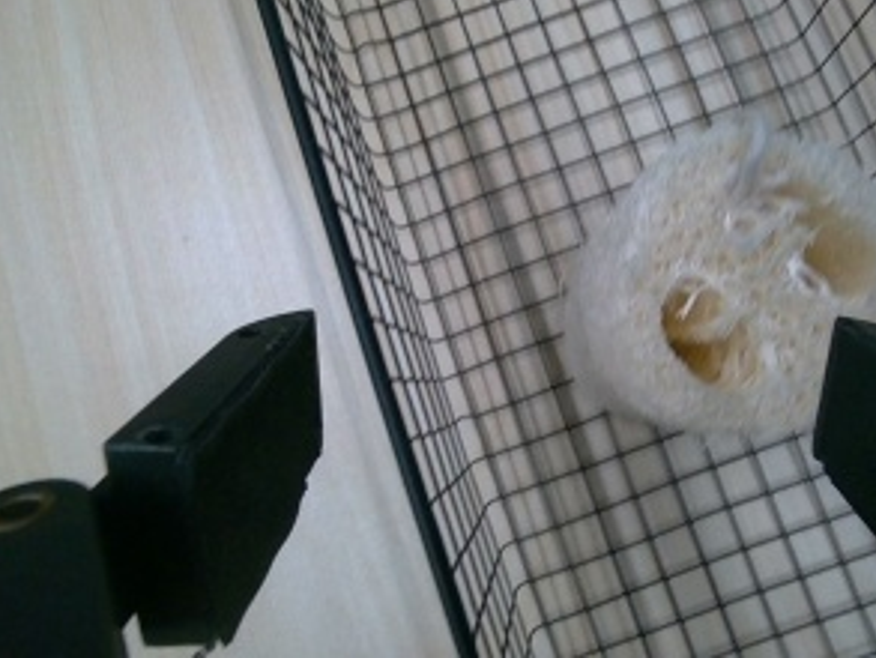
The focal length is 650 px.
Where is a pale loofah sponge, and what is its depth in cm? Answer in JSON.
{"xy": [748, 246], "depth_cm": 12.6}
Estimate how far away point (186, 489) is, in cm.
6.2
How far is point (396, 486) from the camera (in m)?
0.207
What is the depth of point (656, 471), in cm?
20.2
